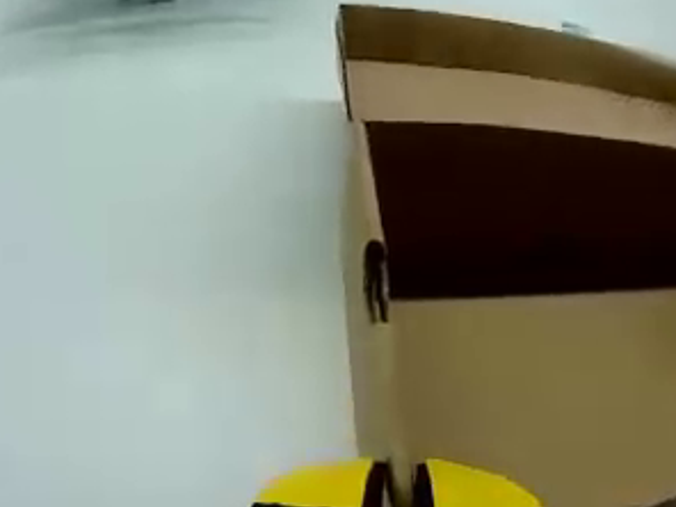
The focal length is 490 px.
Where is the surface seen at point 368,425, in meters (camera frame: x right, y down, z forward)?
(0.008, 0.052, 0.139)

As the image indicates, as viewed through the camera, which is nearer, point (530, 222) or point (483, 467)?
point (483, 467)

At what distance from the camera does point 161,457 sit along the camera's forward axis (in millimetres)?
186

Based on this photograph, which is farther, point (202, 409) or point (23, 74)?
point (23, 74)

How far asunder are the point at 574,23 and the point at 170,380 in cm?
58.1

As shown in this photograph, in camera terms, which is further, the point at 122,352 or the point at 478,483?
the point at 122,352

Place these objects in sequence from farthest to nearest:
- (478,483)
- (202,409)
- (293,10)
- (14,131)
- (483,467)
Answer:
(293,10), (14,131), (202,409), (483,467), (478,483)

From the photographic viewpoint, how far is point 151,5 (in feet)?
1.487

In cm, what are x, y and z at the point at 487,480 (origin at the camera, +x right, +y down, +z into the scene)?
(3.0, 4.9, 9.1)

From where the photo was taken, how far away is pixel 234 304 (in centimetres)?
23.6

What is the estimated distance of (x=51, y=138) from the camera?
311 mm

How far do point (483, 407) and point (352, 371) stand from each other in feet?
0.199

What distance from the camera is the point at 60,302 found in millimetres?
229

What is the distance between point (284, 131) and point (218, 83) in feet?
0.279

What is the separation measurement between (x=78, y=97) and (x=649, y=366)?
1.454 feet

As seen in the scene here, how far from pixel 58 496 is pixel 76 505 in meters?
0.010

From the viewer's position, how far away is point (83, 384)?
202 mm

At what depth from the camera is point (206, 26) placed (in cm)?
41.8

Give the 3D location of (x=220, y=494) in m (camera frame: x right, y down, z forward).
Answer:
(-0.051, 0.099, 0.179)

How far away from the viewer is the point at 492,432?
0.614ft

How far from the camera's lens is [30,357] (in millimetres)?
208

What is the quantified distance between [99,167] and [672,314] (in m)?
0.369

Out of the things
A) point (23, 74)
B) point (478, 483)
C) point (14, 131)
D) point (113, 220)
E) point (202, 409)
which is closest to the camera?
point (478, 483)
